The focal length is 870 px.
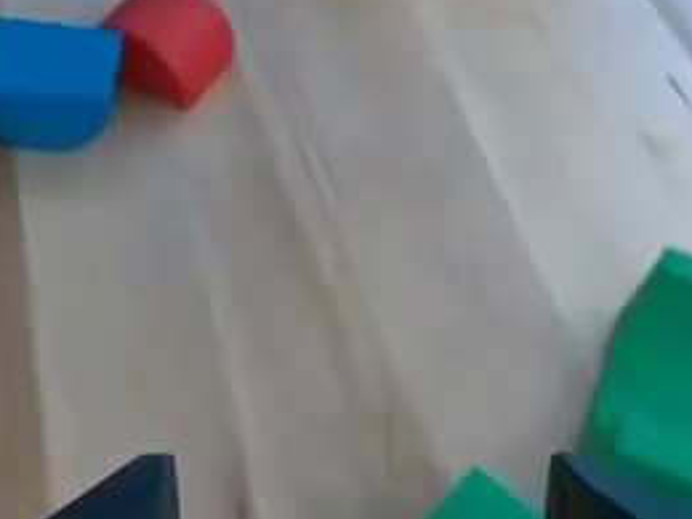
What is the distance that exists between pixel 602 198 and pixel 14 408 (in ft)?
0.57

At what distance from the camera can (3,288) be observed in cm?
21.4

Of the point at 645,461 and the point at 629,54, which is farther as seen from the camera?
the point at 629,54

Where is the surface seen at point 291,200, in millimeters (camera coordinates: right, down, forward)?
(-16, -16, 244)

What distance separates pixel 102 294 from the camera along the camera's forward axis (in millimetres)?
217

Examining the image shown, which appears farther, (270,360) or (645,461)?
(270,360)

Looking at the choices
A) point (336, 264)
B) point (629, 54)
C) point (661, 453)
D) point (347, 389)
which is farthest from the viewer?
point (629, 54)

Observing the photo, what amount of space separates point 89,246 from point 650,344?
14.4 centimetres

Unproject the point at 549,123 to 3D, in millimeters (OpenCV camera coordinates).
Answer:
(62, -41, 278)

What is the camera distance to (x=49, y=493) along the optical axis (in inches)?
7.22

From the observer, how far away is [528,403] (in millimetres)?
215

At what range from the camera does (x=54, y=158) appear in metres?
0.24

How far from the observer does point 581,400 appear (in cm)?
21.8

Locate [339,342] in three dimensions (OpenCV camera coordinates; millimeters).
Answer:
(-2, 21, 218)

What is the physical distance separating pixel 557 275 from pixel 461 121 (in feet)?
0.20

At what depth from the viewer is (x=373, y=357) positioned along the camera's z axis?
0.712 ft

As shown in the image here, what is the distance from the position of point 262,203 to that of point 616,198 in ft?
0.34

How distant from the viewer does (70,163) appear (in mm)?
242

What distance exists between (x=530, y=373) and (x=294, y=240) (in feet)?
0.23

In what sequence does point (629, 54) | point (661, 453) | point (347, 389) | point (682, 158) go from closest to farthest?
point (661, 453)
point (347, 389)
point (682, 158)
point (629, 54)

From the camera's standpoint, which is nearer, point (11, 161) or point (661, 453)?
point (661, 453)

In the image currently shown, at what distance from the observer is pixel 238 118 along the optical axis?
0.857 ft

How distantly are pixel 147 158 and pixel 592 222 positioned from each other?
0.421 feet
